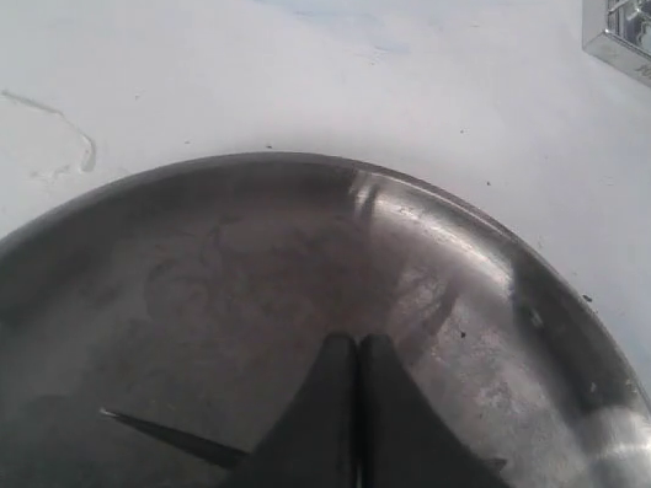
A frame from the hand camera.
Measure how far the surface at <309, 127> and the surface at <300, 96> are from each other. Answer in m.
0.013 metres
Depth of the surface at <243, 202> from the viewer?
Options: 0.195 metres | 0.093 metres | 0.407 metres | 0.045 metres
0.195 metres
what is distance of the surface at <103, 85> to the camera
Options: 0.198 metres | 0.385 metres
0.198 metres
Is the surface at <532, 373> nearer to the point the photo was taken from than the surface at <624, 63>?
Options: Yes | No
Yes
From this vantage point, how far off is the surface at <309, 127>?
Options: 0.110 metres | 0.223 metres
0.223 metres
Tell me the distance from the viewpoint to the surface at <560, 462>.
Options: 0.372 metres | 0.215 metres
0.215 metres
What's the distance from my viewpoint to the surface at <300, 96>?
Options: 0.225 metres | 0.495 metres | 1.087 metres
0.225 metres
